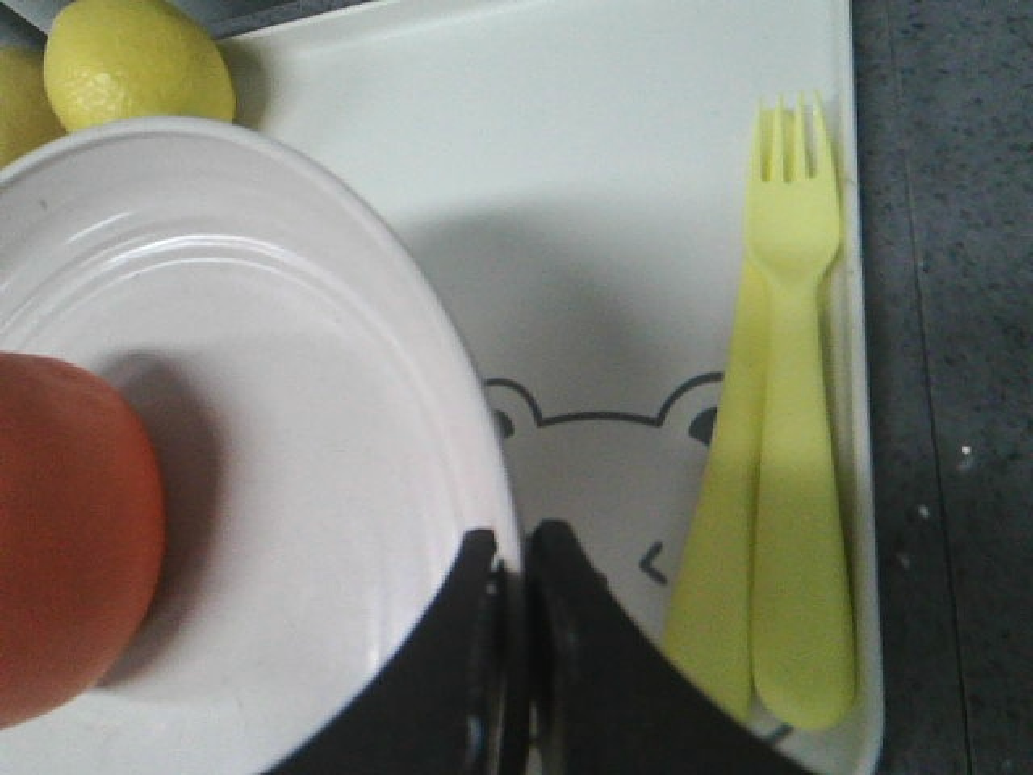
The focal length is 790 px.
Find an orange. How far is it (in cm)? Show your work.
Position in the image: (81, 483)
Endpoints: (82, 370), (82, 690)
Size in the image = 690 - 370 = 320 px
Physical size ≈ 5.9 cm
Depth = focal length × physical size / size in the image = 790 × 5.9 / 320 = 14.6 cm
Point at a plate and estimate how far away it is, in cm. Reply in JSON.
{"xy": [184, 259], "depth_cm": 17.3}
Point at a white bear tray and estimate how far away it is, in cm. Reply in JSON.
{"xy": [551, 152], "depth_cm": 26.6}
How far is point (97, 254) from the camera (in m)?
0.178
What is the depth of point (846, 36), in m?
0.225
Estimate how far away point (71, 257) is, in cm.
17.9
